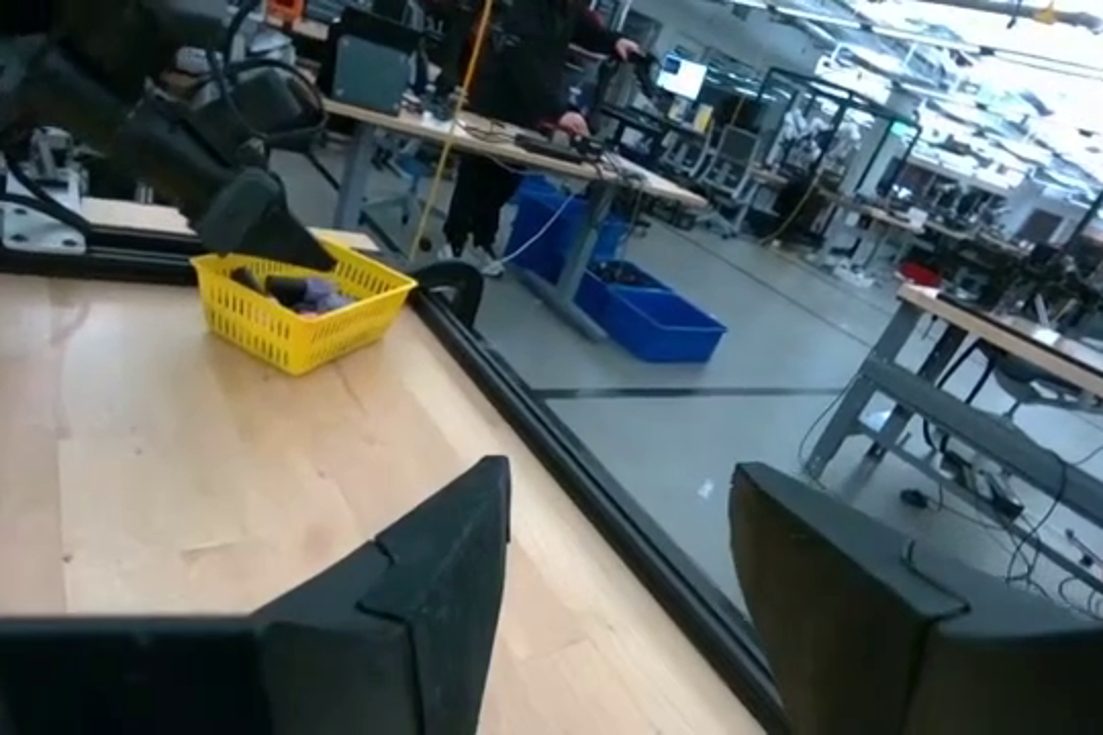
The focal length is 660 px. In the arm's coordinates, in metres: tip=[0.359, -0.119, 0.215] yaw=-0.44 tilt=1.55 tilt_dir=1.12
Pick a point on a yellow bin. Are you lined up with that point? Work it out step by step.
Yellow bin: at (295, 339)
Spot straight below the gripper: below the picture
Error right in the picture ~ -0.159 m
Error up in the picture ~ 0.356 m
Picture right, in the arm's axes = (cos(yaw), sin(yaw)) = (cos(-0.44), sin(-0.44)) = (0.905, -0.426)
Picture up, in the arm's axes = (-sin(yaw), cos(yaw)) = (0.426, 0.905)
Move = error right * picture right + error up * picture up = -0.159 * (0.905, -0.426) + 0.356 * (0.426, 0.905) = (0.008, 0.390) m
Goal = tip + move = (0.359, -0.119) + (0.008, 0.390) = (0.367, 0.271) m
Length of the move = sqrt(0.008**2 + 0.390**2) = 0.390 m
Lined up (within 0.02 m)? 0.390 >= 0.02, so no
